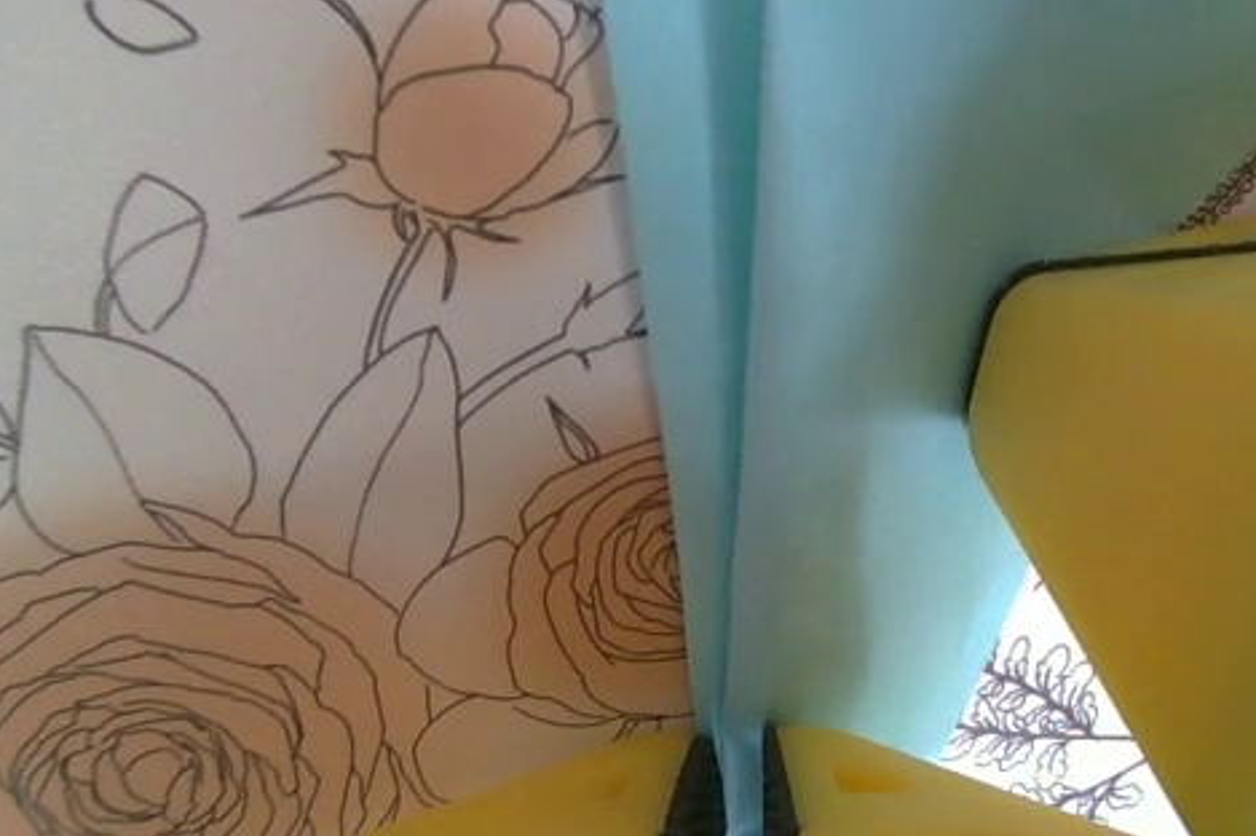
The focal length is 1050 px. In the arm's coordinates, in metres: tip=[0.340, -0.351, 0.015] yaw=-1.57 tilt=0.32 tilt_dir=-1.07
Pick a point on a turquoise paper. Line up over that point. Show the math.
Turquoise paper: pixel (960, 9)
Spot straight below the gripper: (730, 769)
Error right in the picture: about 0.016 m
Error up in the picture: about 0.064 m
Picture right, in the arm's axes = (cos(yaw), sin(yaw)) = (cos(-1.57), sin(-1.57)) = (0.001, -1.000)
Picture up, in the arm's axes = (-sin(yaw), cos(yaw)) = (1.000, 0.001)
Move = error right * picture right + error up * picture up = 0.016 * (0.001, -1.000) + 0.064 * (1.000, 0.001) = (0.064, -0.016) m
Goal = tip + move = (0.340, -0.351) + (0.064, -0.016) = (0.404, -0.367) m
Distance to move = sqrt(0.064^2 + (-0.016)^2) = 0.066 m
Lined up before the move (within 0.02 m)? 0.066 >= 0.02, so no
